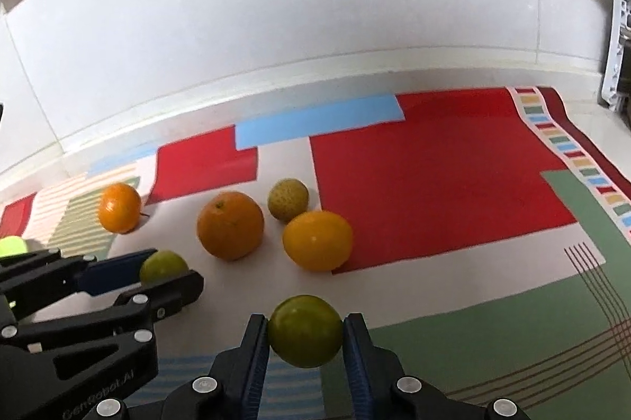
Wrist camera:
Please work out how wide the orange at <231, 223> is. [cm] Around 4.1 cm
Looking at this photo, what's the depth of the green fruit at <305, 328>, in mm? Around 108 mm
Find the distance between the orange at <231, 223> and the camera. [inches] Around 7.1 in
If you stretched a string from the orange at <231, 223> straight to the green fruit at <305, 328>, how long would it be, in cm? Around 9.3 cm
